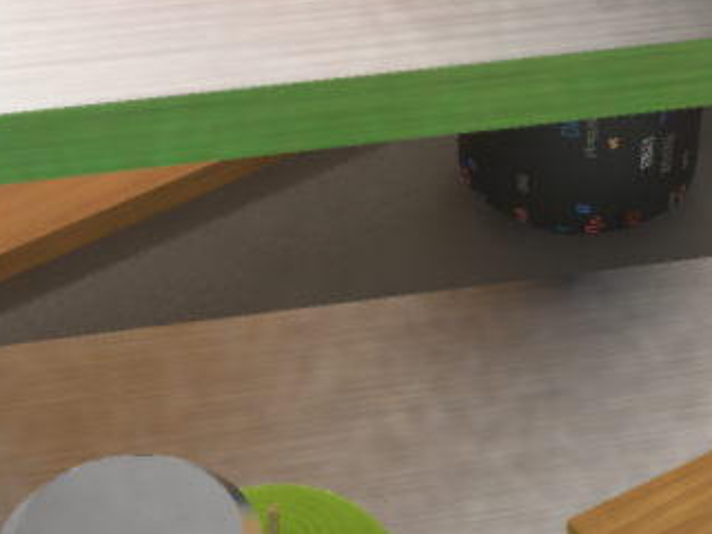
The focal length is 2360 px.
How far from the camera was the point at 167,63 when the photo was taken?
32.3cm

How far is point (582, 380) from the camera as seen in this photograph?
69.3cm

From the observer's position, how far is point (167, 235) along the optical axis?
0.762 m

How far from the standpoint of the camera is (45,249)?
0.750m

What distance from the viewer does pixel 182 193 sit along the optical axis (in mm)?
772

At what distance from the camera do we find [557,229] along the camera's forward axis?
0.752 meters
